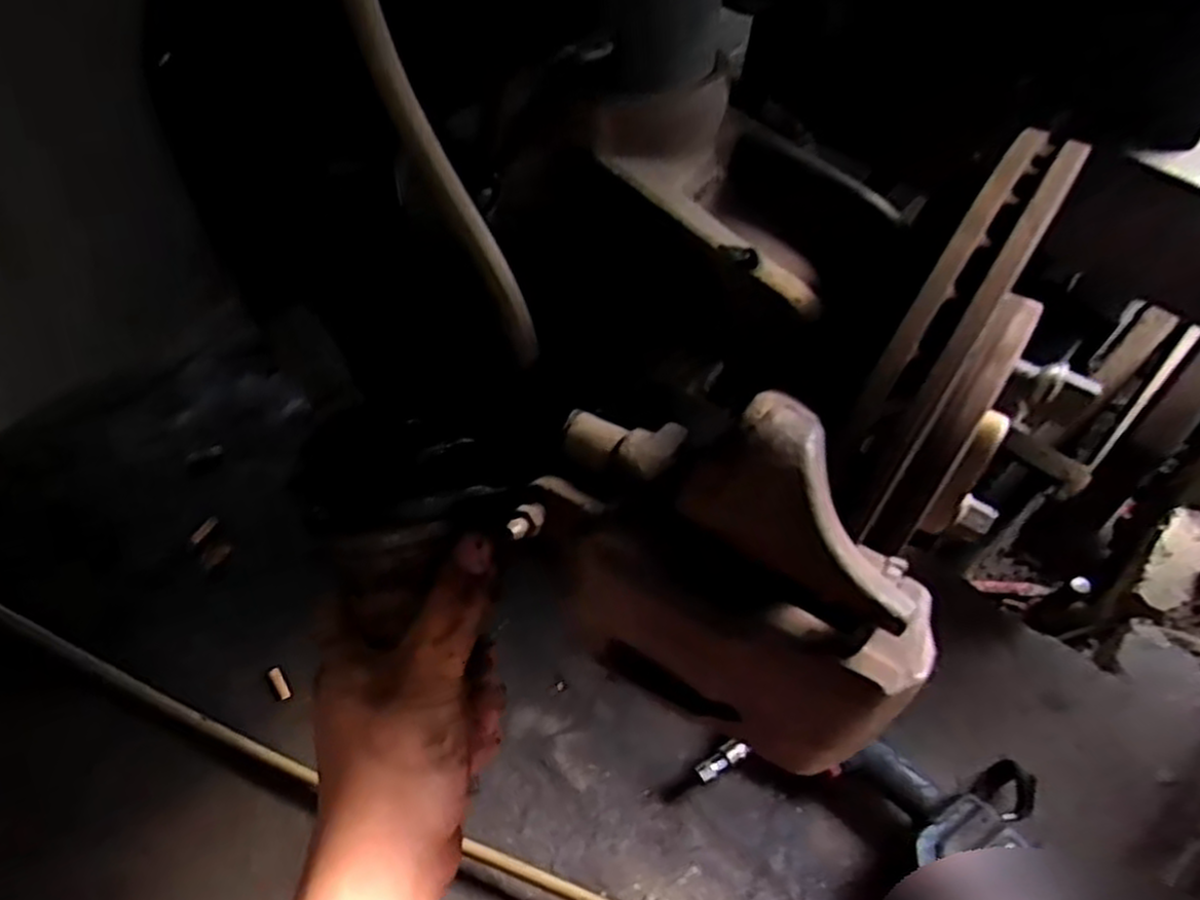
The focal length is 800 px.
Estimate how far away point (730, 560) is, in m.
0.232
